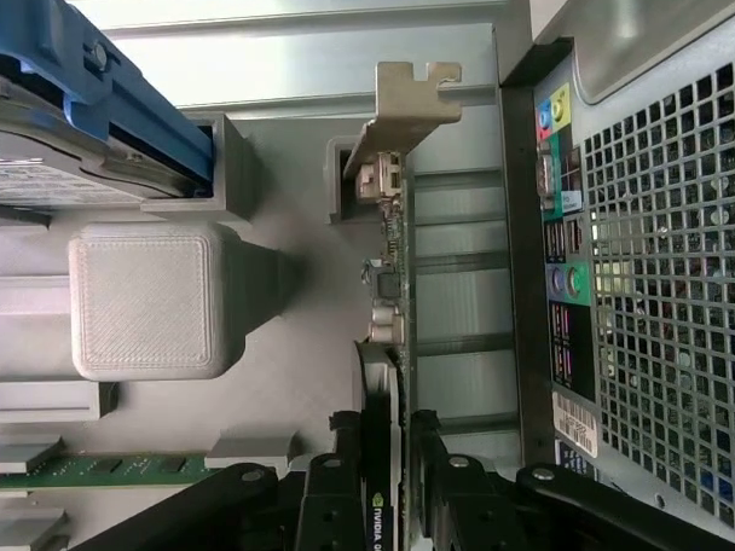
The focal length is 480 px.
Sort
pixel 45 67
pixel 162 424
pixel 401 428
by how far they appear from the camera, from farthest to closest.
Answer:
pixel 162 424, pixel 401 428, pixel 45 67

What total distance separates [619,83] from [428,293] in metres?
0.118

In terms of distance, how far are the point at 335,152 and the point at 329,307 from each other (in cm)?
7.5

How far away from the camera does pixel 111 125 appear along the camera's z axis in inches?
4.37

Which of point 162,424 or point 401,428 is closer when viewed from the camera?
point 401,428

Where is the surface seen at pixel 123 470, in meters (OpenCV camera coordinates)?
(-0.107, 0.086, 0.204)

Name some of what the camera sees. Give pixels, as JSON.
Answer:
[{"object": "slot-propped dark gpu", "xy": [392, 264]}]

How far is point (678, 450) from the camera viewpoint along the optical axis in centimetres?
13.4

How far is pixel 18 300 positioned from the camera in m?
0.208

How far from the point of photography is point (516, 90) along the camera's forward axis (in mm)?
212

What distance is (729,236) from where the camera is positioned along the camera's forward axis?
4.41 inches

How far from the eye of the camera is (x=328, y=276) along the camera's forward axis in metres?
0.225

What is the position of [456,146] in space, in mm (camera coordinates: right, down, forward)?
(43, -62, 230)

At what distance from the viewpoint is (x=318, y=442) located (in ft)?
0.740

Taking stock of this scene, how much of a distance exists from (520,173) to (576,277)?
0.054m

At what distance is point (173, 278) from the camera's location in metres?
0.082

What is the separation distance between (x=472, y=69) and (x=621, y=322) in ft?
0.454

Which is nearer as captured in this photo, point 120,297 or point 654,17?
point 120,297
